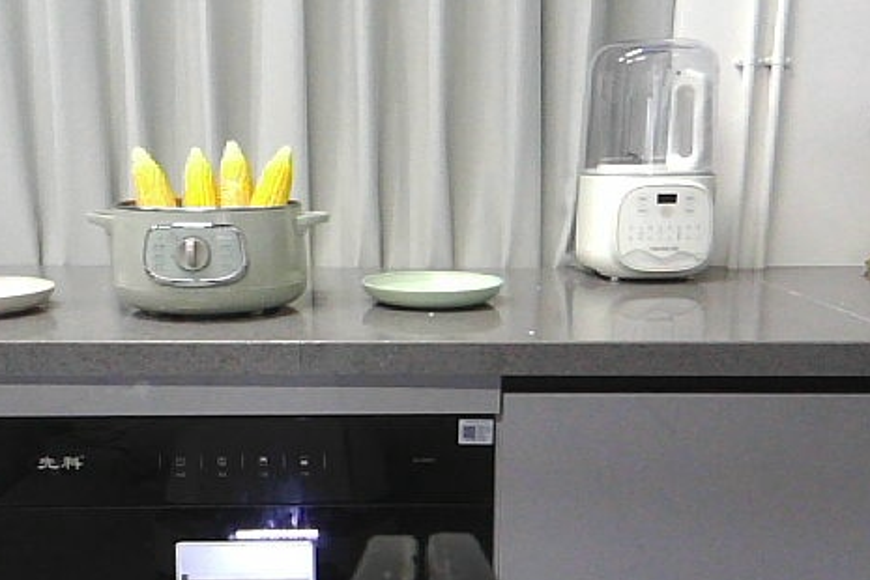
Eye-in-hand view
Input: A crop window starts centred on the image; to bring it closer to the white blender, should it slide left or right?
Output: right
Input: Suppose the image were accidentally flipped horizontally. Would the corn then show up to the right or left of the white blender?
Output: right
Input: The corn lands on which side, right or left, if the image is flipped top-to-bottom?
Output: left
